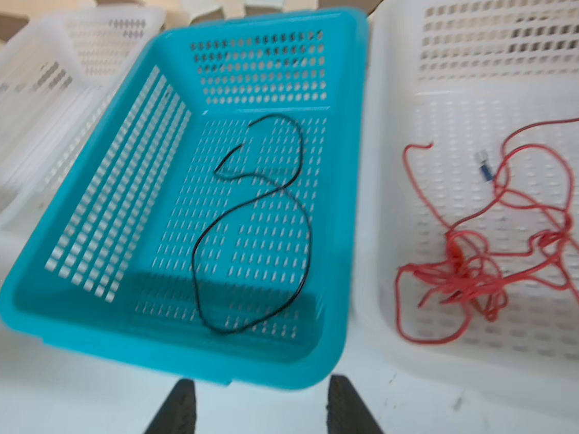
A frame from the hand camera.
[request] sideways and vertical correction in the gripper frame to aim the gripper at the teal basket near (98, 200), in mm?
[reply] left: 160 mm / down: 63 mm
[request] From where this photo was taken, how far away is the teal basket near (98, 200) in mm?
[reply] ~343 mm
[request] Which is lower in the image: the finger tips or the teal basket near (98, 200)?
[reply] the finger tips
